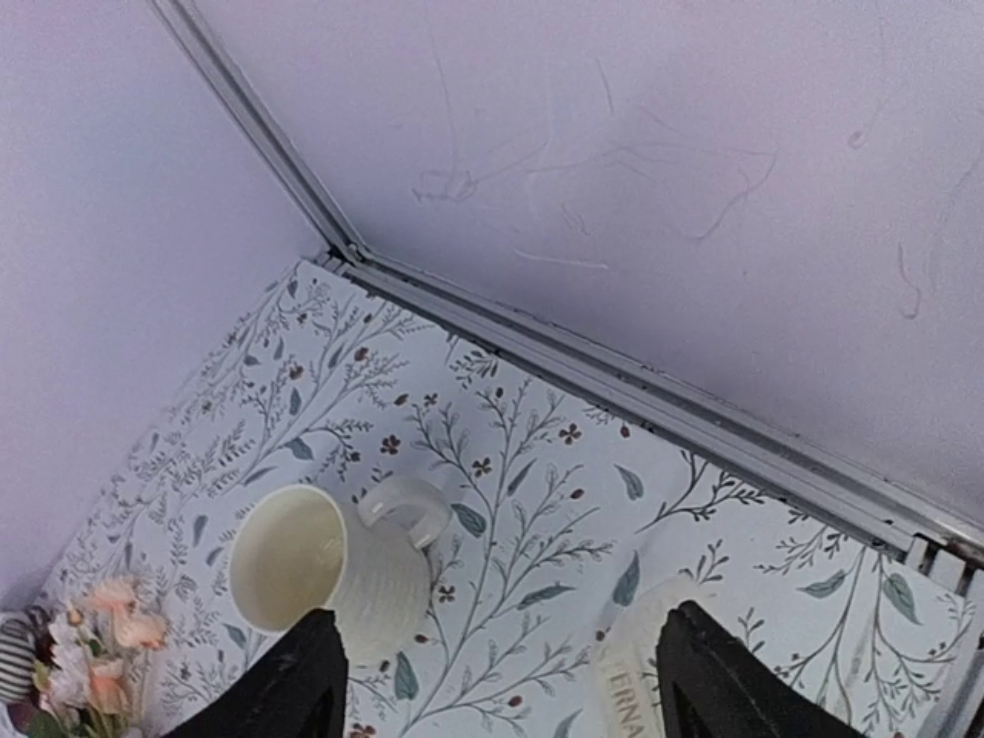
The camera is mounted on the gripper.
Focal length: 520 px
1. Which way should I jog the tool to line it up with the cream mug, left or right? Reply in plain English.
Left!
